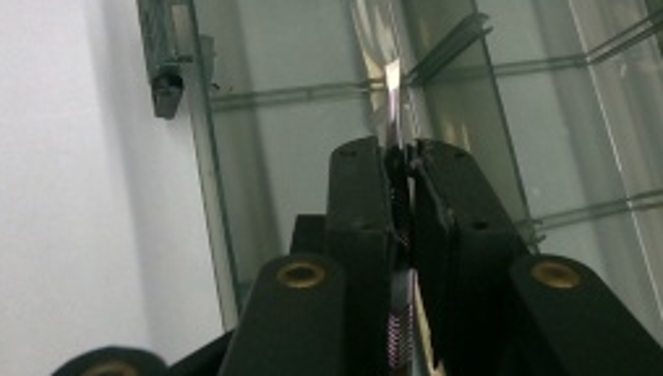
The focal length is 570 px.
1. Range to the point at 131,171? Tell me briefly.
Depth: 14.4 cm.
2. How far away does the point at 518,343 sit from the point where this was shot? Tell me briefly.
The point at 518,343 sits about 6.8 cm away.
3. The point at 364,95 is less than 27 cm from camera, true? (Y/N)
Y
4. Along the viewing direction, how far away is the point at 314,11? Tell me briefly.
It's roughly 16.2 cm from the lens.
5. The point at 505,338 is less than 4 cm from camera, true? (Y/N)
N
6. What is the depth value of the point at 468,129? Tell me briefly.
Estimated at 14.0 cm.
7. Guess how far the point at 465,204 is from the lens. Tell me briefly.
I'd say 8.1 cm.
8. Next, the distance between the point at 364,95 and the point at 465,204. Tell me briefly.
About 8.5 cm, straight-line.
